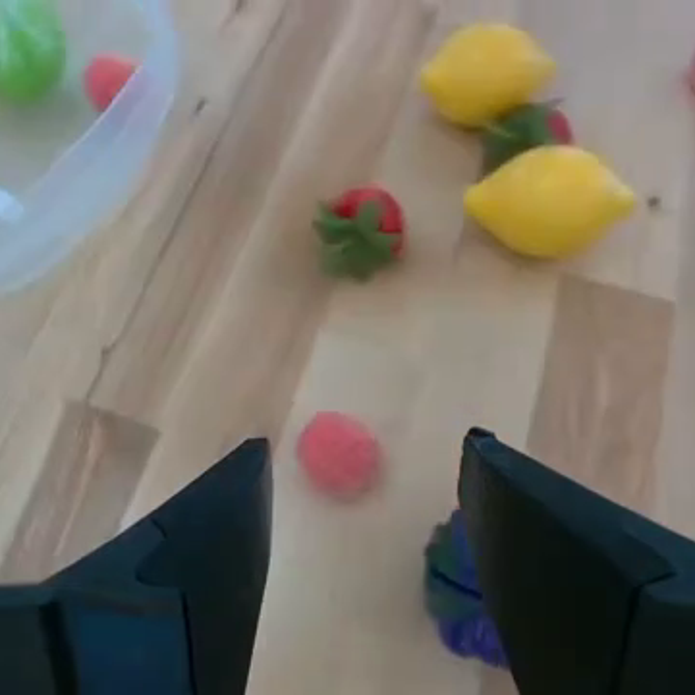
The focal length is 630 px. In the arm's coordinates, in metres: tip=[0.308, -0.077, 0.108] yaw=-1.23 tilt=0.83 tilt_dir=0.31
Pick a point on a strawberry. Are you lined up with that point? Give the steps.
Strawberry: pixel (360, 222)
Where the gripper would land if lowered vertically: (325, 568)
Gap right in the picture ≈ 0.013 m
Gap up in the picture ≈ 0.121 m
Picture right, in the arm's axes = (cos(yaw), sin(yaw)) = (cos(-1.23), sin(-1.23)) = (0.334, -0.942)
Picture up, in the arm's axes = (-sin(yaw), cos(yaw)) = (0.942, 0.334)
Move = gap right × picture right + gap up × picture up = 0.013 × (0.334, -0.942) + 0.121 × (0.942, 0.334) = (0.118, 0.028) m
New position = tip + move = (0.308, -0.077) + (0.118, 0.028) = (0.426, -0.049) m
Distance to move = √(0.118² + 0.028²) = 0.121 m
Lined up (within 0.02 m)? 0.121 ≥ 0.02, so no
